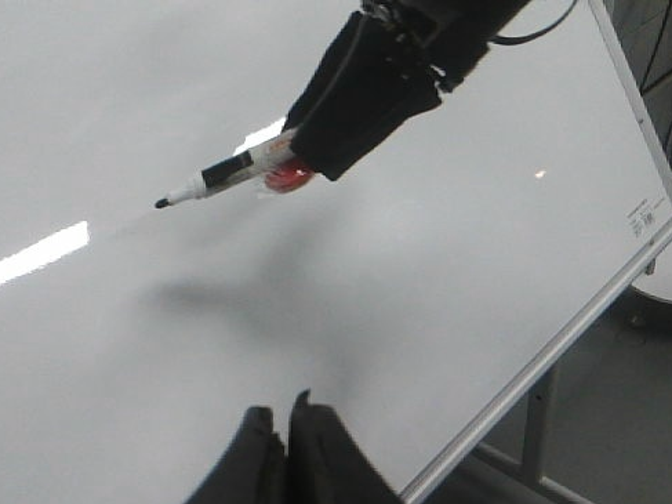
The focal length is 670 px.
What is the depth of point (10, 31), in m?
0.39
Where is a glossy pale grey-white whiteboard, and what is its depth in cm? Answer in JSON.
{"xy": [39, 417], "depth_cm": 37.1}
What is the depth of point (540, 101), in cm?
63.7
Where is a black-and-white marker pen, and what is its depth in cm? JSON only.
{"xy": [260, 159], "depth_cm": 34.9}
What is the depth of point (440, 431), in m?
0.53
